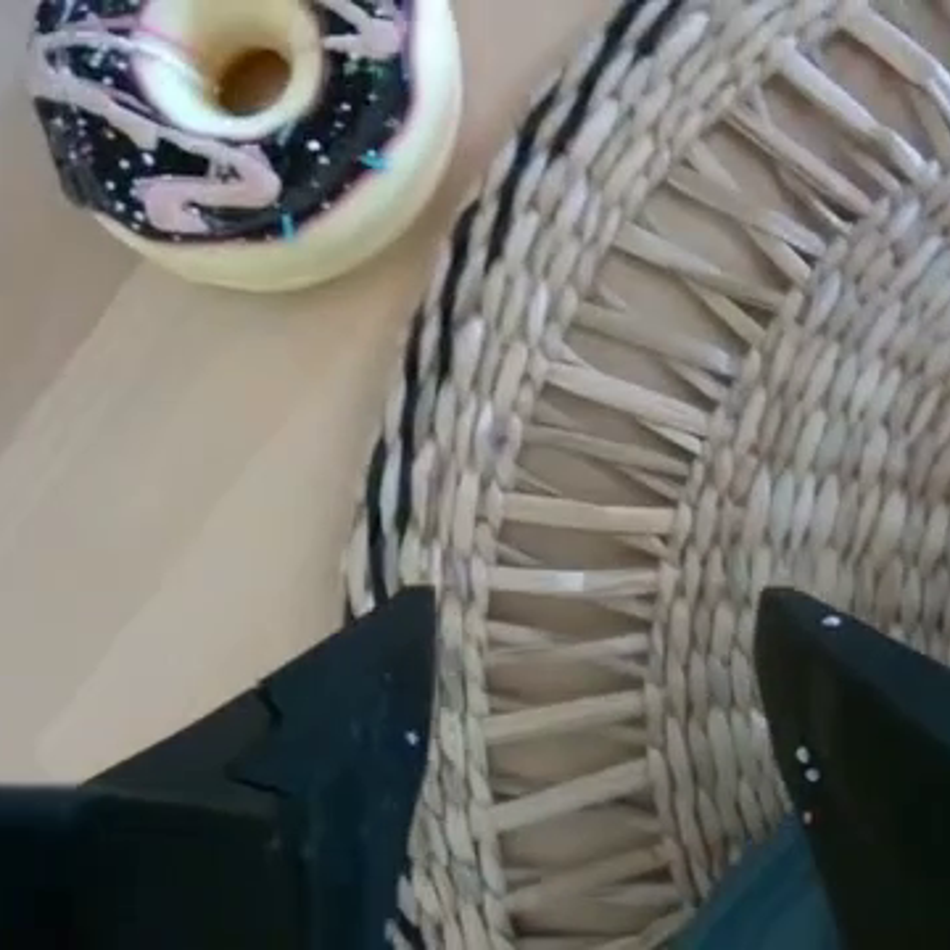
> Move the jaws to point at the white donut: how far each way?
2.4 inches left, 2.6 inches up
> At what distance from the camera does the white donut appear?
roughly 6.7 inches
